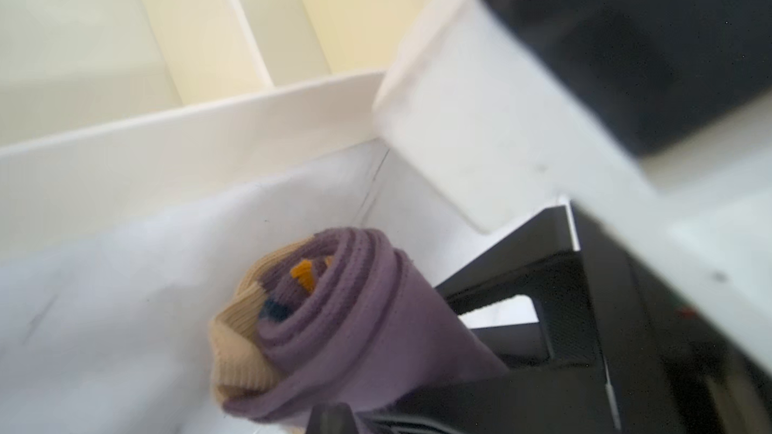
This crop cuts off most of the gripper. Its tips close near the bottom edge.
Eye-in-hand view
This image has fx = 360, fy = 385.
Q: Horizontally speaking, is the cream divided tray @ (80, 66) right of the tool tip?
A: no
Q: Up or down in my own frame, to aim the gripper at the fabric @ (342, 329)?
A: up
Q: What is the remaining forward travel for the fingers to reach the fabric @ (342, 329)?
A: 1.3 centimetres
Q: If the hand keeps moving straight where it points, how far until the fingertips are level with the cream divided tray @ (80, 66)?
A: 7.1 centimetres
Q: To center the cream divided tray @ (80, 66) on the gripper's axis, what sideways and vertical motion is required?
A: left: 8.4 centimetres; up: 7.7 centimetres
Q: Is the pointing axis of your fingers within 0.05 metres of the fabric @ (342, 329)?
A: yes
